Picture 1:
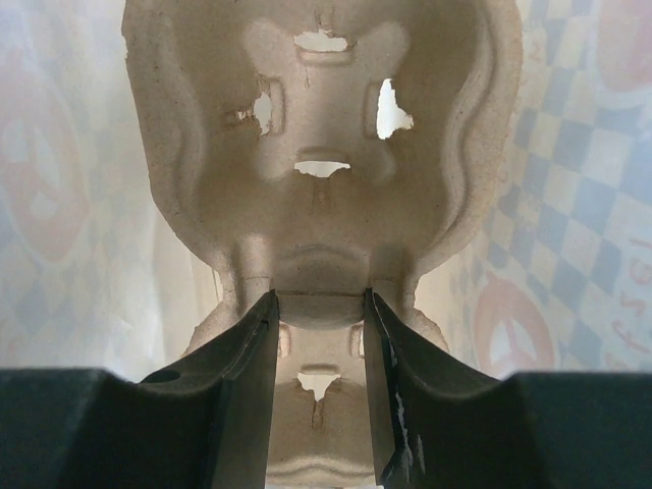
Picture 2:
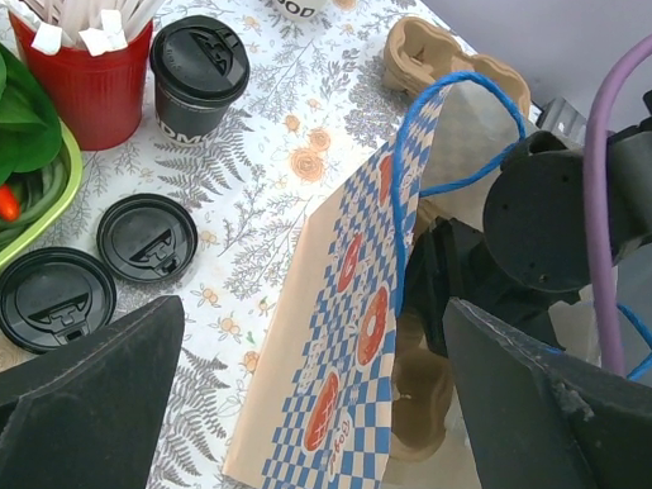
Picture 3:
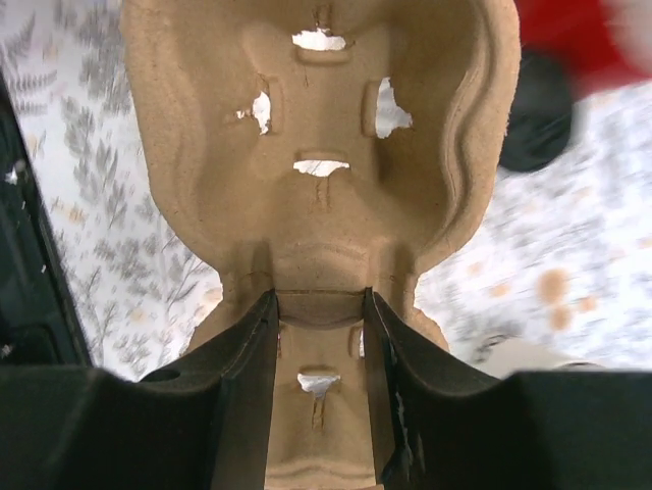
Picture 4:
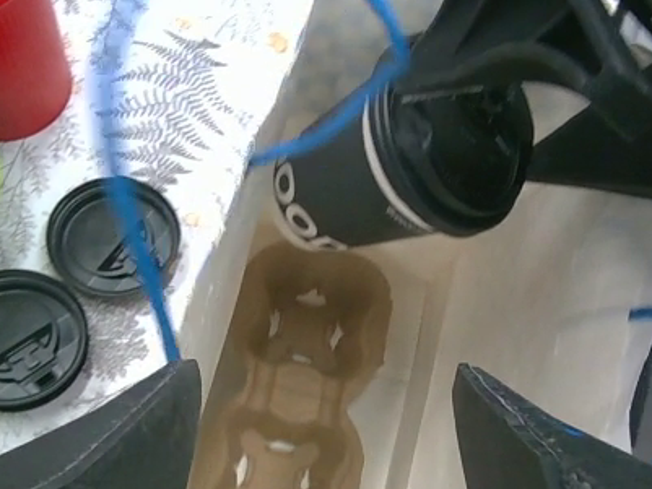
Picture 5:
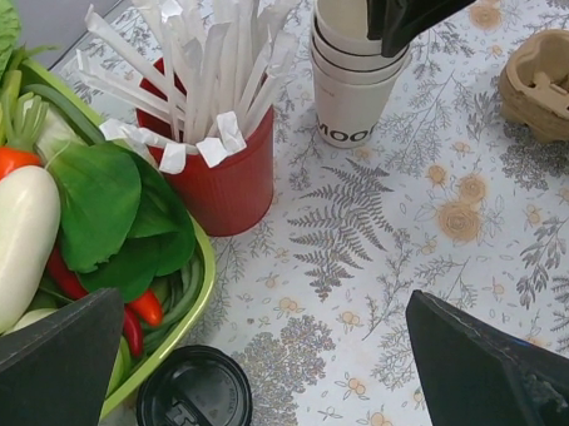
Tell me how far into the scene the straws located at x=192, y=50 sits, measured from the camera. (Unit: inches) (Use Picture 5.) Roughly 12.3 inches
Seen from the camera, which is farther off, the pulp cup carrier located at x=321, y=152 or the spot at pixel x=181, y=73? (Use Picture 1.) The pulp cup carrier located at x=321, y=152
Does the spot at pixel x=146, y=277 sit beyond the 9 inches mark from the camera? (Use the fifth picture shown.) Yes
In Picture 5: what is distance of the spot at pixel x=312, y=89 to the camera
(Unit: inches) Roughly 22.3 inches
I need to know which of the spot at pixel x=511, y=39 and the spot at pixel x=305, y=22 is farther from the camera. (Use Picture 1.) The spot at pixel x=305, y=22
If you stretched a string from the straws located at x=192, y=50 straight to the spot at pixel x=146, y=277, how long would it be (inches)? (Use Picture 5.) Roughly 7.2 inches
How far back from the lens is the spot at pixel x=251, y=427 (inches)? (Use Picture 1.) Roughly 3.4 inches
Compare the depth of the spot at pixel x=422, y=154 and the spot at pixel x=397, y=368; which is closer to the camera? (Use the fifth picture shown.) The spot at pixel x=397, y=368
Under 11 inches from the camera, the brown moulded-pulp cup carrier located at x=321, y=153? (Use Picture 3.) Yes
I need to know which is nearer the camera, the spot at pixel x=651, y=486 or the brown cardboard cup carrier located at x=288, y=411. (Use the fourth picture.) The spot at pixel x=651, y=486
